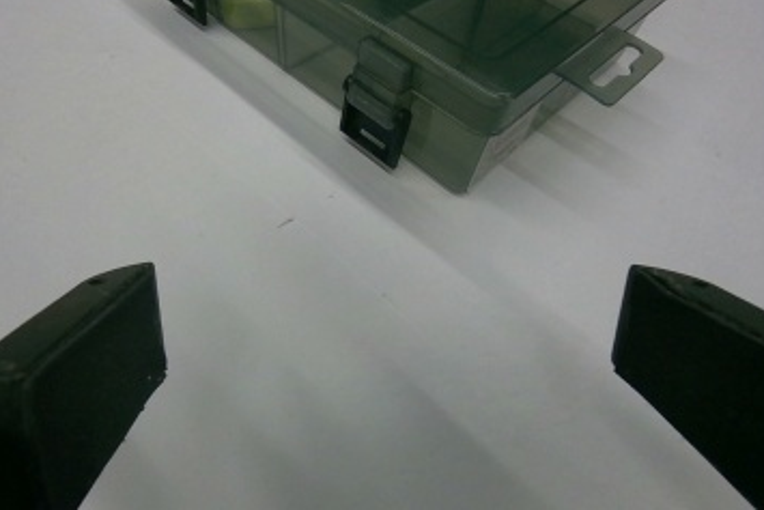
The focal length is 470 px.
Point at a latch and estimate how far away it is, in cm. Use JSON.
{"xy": [375, 119], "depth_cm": 15.7}
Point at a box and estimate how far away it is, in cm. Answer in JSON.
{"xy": [448, 69], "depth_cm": 13.6}
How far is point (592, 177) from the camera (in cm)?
17.9
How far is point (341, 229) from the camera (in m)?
0.159
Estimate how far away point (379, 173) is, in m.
0.174
